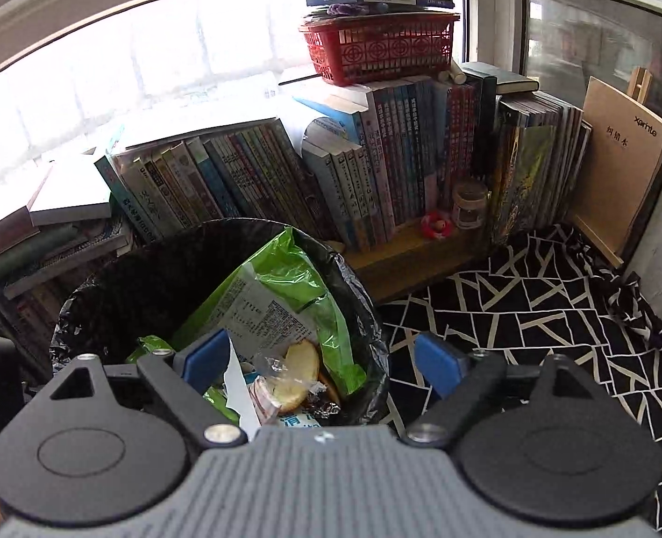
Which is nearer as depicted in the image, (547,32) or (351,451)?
(351,451)

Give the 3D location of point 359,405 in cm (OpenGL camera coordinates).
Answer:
(2.1, -10.1, -24.3)

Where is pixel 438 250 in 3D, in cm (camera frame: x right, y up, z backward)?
(16.9, 2.8, -53.2)

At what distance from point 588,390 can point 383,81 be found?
43.7 cm

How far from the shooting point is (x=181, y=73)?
1.552 ft

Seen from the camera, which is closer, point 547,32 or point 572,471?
point 572,471

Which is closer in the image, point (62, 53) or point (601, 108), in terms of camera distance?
point (62, 53)

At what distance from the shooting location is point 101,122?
1.498 ft

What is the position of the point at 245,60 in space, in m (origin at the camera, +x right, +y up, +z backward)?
(-0.145, 0.354, -0.507)

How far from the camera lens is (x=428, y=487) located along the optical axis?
0.146ft

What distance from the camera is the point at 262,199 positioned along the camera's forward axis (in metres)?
0.44

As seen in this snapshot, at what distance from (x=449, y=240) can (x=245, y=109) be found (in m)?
0.36

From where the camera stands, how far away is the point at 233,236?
1.143 feet

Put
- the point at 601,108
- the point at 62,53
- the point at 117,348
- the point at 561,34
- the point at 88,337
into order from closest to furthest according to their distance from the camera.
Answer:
the point at 88,337, the point at 117,348, the point at 62,53, the point at 601,108, the point at 561,34

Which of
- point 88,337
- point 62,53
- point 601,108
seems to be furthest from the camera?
point 601,108

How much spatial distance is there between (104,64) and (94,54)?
0.03m

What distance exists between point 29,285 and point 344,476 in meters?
0.45

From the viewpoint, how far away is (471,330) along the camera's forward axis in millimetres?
482

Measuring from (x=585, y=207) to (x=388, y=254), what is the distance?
397 millimetres

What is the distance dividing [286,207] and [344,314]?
231mm

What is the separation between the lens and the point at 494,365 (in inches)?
3.37

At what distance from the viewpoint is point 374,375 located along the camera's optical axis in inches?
8.92

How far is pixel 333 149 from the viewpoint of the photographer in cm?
39.4
